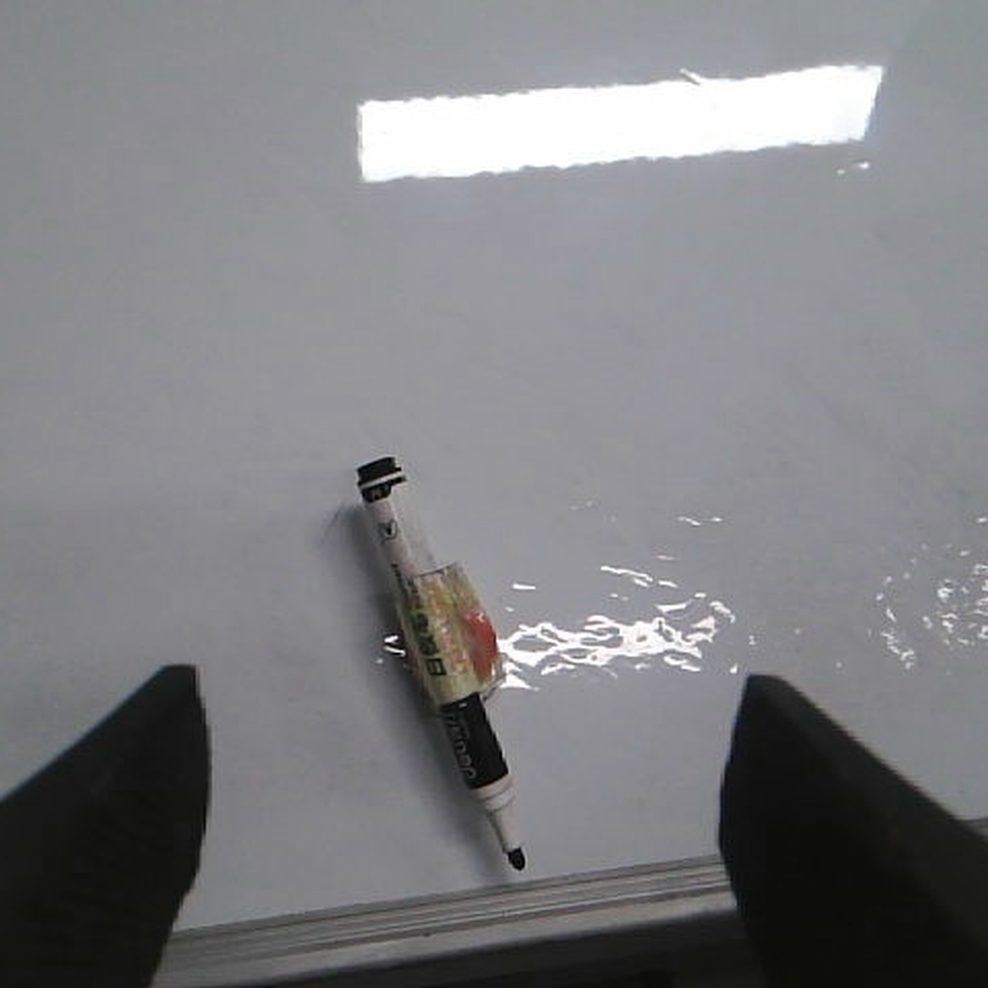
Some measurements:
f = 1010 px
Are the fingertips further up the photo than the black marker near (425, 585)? no
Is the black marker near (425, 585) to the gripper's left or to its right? left
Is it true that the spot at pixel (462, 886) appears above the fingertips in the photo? no
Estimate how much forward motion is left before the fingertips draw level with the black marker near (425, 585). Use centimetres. 18.7
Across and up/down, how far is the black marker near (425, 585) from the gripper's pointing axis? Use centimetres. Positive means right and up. -1.1, -7.9
